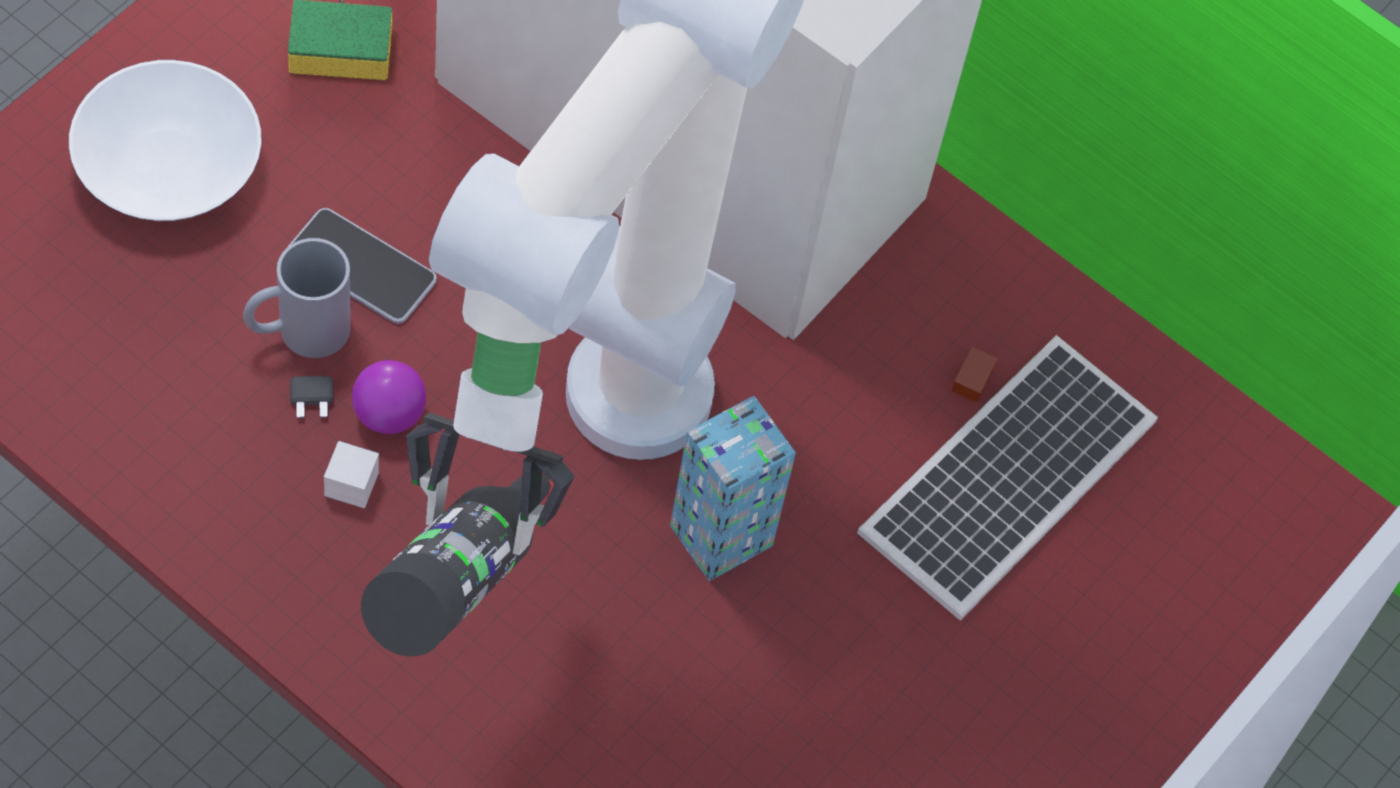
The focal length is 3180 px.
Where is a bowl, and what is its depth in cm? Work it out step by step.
Pixel: (165, 140)
Endpoints: (69, 141), (260, 141)
Apparent size = 260 - 69 = 191 px
True size ~ 18.6 cm
Depth = focal length * true size / apparent size = 3180 * 18.6 / 191 = 309.7 cm
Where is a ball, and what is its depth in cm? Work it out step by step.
Pixel: (389, 397)
Endpoints: (352, 397), (425, 397)
Apparent size = 425 - 352 = 73 px
True size ~ 6.9 cm
Depth = focal length * true size / apparent size = 3180 * 6.9 / 73 = 300.6 cm
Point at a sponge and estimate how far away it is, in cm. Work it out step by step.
Pixel: (340, 39)
Endpoints: (289, 36), (389, 43)
Apparent size = sqrt((389 - 289)**2 + (43 - 36)**2) = 100 px
True size ~ 10.2 cm
Depth = focal length * true size / apparent size = 3180 * 10.2 / 100 = 324.4 cm
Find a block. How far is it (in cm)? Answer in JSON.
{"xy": [974, 374], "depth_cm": 311.3}
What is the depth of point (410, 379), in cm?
300.5
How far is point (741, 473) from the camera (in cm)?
284.0
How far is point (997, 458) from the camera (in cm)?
307.7
